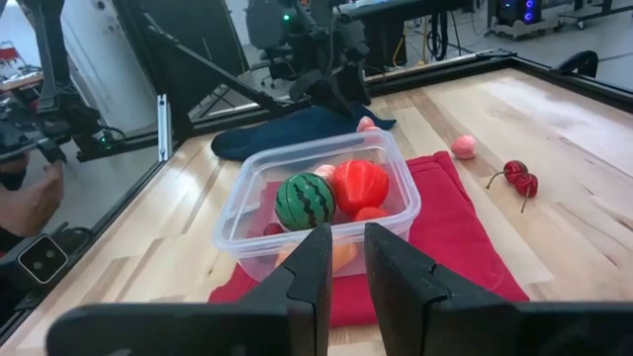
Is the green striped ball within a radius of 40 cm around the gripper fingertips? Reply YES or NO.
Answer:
YES
